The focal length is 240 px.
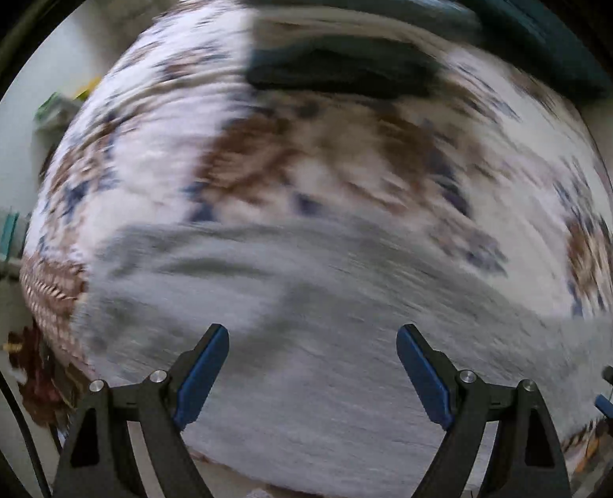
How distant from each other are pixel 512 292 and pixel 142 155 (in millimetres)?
558

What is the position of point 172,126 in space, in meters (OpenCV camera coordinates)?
(-0.214, -0.199, 0.311)

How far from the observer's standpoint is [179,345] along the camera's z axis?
0.210m

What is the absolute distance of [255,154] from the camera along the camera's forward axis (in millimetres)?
280

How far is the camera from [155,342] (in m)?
0.210

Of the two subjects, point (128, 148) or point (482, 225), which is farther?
point (128, 148)

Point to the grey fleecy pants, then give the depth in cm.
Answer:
[318, 306], 23.2 cm

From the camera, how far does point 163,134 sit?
0.309 metres

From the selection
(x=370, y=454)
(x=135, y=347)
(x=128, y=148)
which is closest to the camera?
(x=370, y=454)

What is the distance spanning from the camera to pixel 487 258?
226 mm

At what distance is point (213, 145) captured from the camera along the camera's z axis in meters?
0.290

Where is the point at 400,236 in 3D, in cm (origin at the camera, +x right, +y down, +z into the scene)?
(9.8, -1.4, 24.2)

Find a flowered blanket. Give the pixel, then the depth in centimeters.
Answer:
(160,156), 29.8 centimeters

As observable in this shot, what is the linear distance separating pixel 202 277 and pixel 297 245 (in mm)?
109

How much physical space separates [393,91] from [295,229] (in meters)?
0.251

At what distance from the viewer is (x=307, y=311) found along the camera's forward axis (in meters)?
0.231

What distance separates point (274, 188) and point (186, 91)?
0.958ft

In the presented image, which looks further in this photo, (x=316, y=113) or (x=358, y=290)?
(x=316, y=113)

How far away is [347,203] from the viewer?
255mm
